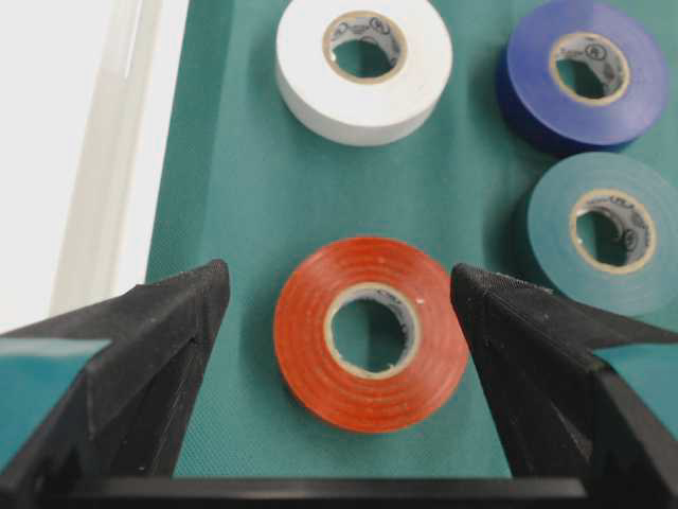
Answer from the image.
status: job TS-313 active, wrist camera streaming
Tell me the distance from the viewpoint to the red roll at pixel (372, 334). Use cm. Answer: 26.7 cm
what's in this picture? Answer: Four rolls of tape in different colours lie on a green surface, with dark gripper fingers in the foreground and a white object on the left.
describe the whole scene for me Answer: The camera looks down at a green surface holding white, blue, teal and red-orange rolls of tape. Two dark gripper fingers come in from the bottom corners, on either side of the red-orange roll. A white object with a raised edge runs along the left side.
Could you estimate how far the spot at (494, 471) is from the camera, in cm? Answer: 25.6 cm
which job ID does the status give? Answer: TS-313
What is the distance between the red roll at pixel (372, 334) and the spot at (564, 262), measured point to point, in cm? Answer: 8.1 cm
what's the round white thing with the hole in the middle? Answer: It's a roll of white tape.
